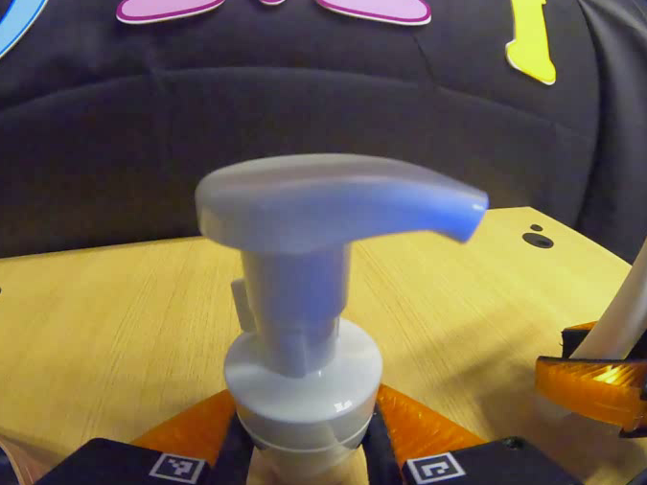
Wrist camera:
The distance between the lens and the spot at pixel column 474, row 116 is 353 mm.
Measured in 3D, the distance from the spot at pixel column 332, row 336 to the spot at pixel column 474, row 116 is 409 mm.
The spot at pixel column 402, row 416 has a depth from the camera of 101 mm.
